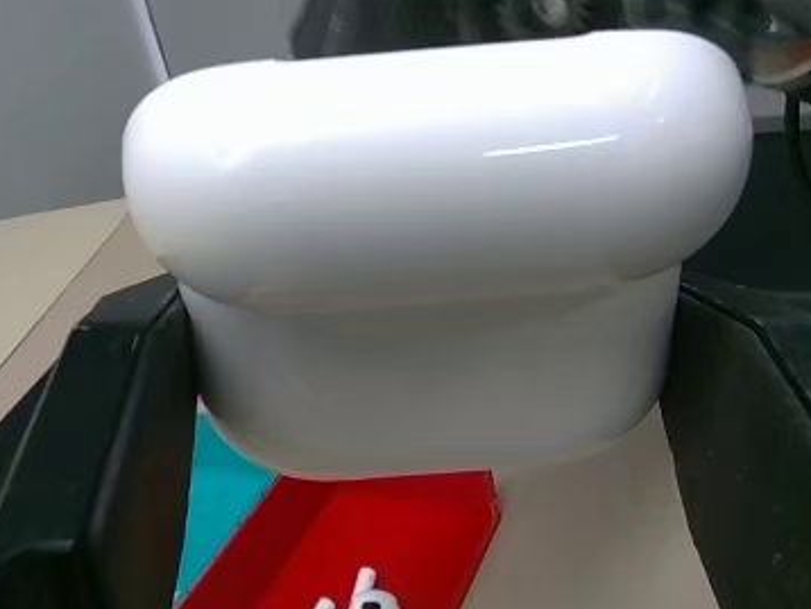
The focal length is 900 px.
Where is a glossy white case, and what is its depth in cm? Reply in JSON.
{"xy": [424, 247], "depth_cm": 7.3}
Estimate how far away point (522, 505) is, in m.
0.315
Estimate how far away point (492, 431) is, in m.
0.092
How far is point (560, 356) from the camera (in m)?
0.087
